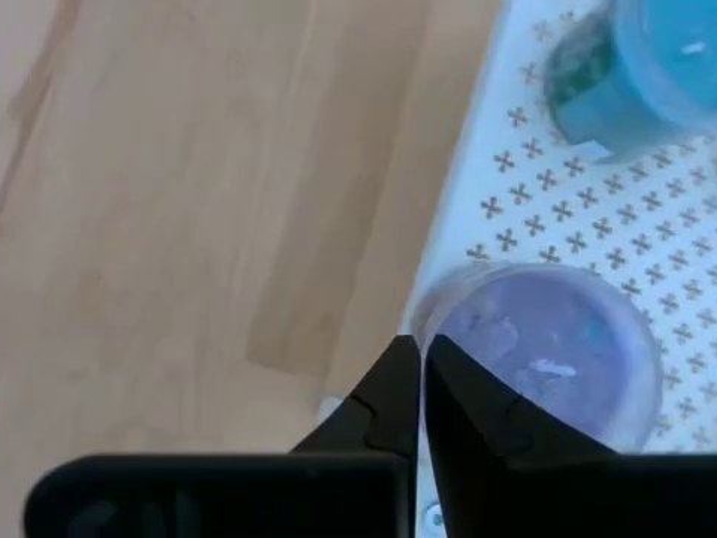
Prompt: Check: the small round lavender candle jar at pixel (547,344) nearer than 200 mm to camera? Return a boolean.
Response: True

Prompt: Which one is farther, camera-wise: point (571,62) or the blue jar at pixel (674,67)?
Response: Point (571,62).

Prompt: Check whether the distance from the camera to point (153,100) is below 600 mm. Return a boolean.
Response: True

